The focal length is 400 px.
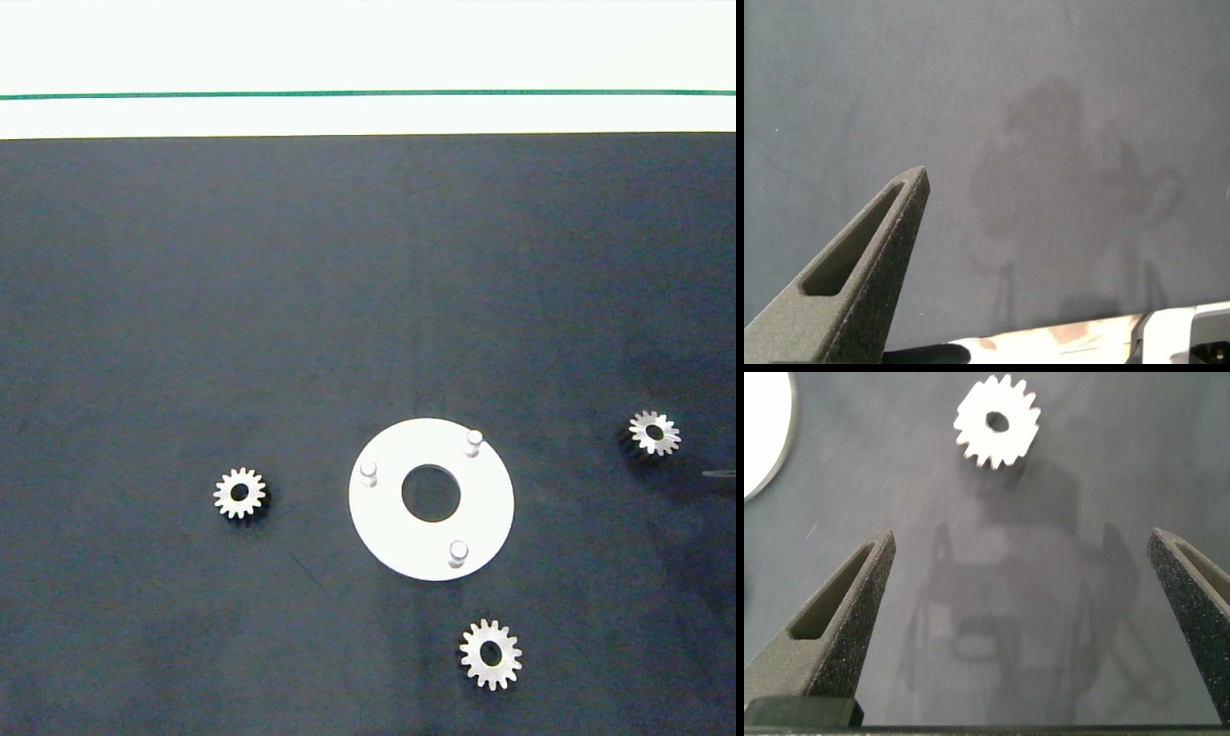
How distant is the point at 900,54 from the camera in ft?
1.18

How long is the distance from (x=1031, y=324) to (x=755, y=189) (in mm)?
251

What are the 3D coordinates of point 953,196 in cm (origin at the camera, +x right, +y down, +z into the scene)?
(-2.5, 1.2, 32.0)

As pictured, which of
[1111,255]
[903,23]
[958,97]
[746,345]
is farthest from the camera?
[903,23]

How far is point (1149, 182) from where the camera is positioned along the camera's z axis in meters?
0.29

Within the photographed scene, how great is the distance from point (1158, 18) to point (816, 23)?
0.30 metres

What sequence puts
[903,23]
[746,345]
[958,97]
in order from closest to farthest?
[746,345]
[958,97]
[903,23]

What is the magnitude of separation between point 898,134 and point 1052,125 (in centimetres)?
12.6

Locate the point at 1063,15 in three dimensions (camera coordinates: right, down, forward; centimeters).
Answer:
(6.6, -14.3, 33.7)

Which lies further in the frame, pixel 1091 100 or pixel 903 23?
pixel 903 23

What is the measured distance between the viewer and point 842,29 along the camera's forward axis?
1.239 ft

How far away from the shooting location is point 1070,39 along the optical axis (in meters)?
0.33

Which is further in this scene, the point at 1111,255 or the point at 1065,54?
the point at 1065,54

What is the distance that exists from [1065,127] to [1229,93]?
13.3 cm

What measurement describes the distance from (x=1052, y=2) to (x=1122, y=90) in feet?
0.33

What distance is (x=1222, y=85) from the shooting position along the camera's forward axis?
29.5cm

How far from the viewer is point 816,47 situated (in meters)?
0.38

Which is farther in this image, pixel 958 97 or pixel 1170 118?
pixel 958 97

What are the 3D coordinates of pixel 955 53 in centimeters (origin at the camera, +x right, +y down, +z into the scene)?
(-2.5, -11.0, 35.0)

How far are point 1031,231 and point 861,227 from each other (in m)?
0.21

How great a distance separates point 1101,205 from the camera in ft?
0.96

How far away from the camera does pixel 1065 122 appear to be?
0.32 meters

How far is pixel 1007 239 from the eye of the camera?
30.4 centimetres
